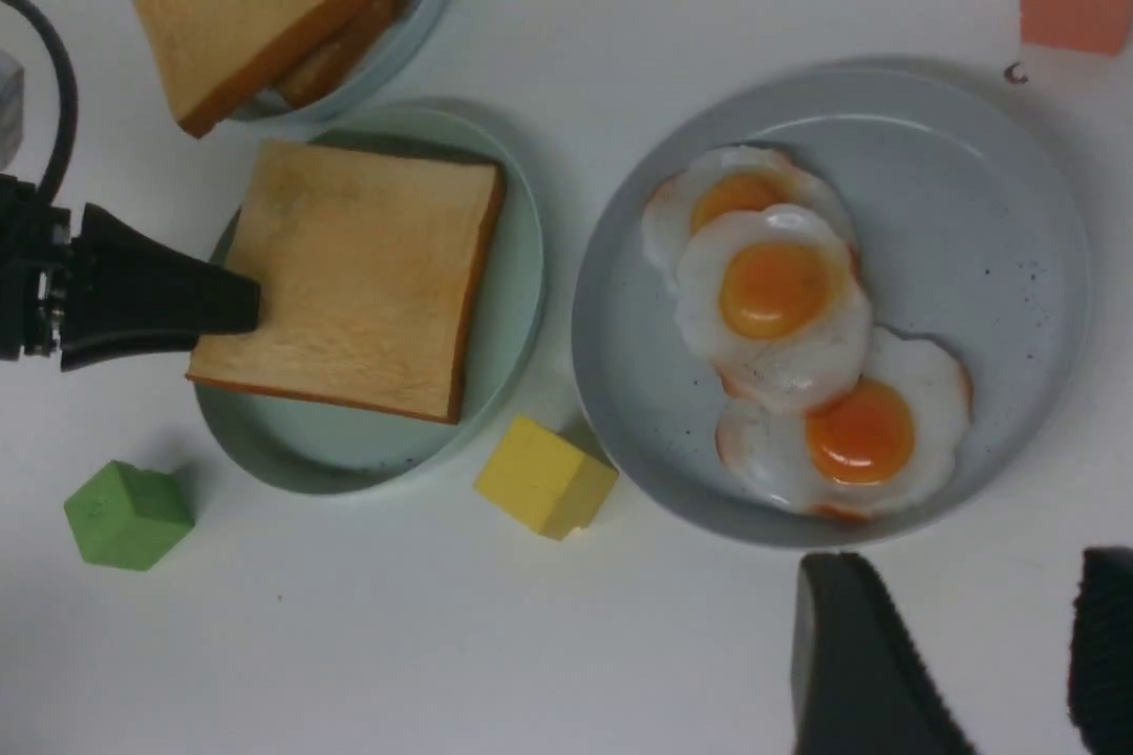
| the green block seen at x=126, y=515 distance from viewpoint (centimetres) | 42.5 |
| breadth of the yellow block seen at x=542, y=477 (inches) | 1.8 |
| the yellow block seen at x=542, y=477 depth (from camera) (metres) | 0.350 |
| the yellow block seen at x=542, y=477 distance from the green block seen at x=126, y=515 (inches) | 8.1 |
